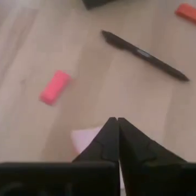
Input: Depth estimate for the pink eraser located at x=54, y=86, please.
Options: 244 millimetres | 521 millimetres | 1114 millimetres
Output: 244 millimetres
Input: What gripper opening do I need for the pink eraser located at x=54, y=86?
Options: 23 millimetres | 36 millimetres
Output: 23 millimetres
Input: Can u tell how long the pink eraser located at x=54, y=86 is
Options: 84 millimetres | 141 millimetres | 51 millimetres | 30 millimetres
Output: 51 millimetres
